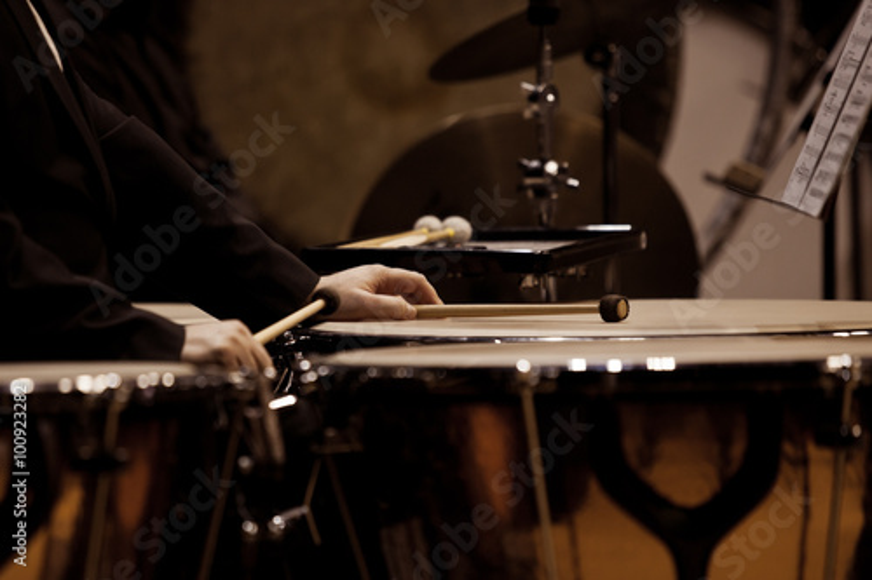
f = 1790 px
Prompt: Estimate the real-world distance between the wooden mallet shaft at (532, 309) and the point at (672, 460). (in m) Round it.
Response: 0.3 metres.

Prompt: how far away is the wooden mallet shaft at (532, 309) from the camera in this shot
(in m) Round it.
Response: 1.7 metres.

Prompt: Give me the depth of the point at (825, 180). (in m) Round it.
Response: 1.6 metres.

